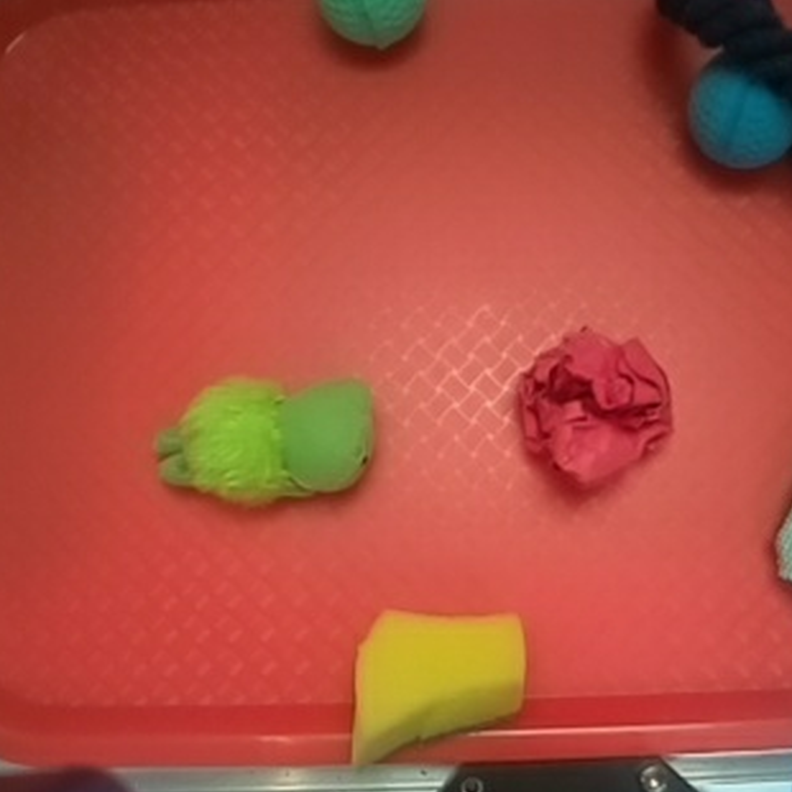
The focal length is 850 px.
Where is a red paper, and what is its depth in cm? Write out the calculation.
Location: (596, 404)
Endpoints: (549, 350), (633, 465)
Apparent size = sqrt((633 - 549)**2 + (465 - 350)**2) = 142 px
Physical size ~ 4.6 cm
Depth = focal length * physical size / apparent size = 850 * 4.6 / 142 = 27.5 cm
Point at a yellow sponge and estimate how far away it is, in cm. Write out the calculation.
Location: (438, 678)
Endpoints: (356, 688), (525, 688)
Apparent size = 525 - 356 = 169 px
Physical size ~ 5.5 cm
Depth = focal length * physical size / apparent size = 850 * 5.5 / 169 = 27.7 cm
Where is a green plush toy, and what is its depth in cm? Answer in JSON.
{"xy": [269, 443], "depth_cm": 27.6}
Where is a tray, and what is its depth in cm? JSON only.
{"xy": [486, 16], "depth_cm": 31.4}
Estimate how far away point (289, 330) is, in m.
0.30
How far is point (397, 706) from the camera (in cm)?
27.0
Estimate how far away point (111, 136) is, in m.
0.31
